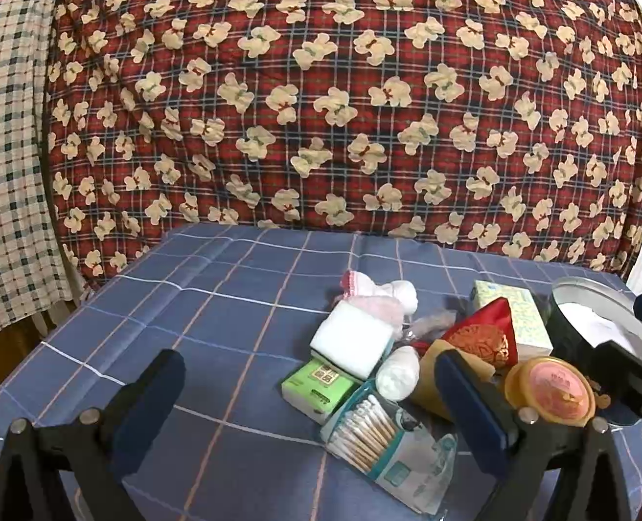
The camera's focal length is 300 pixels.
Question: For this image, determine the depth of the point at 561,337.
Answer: 26.3 centimeters

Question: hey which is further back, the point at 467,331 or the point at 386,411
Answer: the point at 467,331

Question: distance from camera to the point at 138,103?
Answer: 49.8 centimeters

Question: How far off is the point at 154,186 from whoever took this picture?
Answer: 62.2 centimeters

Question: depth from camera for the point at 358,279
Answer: 34.8 centimeters

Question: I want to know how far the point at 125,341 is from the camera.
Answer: 28.4 centimeters

